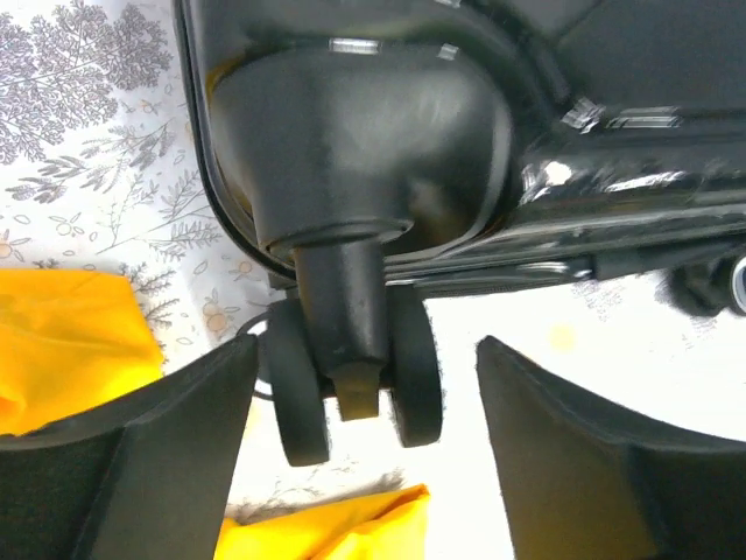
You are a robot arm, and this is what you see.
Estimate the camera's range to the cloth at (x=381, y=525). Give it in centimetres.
29.3 cm

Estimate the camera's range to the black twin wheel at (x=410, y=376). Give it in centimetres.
12.7 cm

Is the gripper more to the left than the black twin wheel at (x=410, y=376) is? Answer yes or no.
yes

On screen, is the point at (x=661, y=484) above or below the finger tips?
below

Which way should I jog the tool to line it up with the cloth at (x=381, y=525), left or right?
right

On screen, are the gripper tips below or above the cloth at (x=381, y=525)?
above

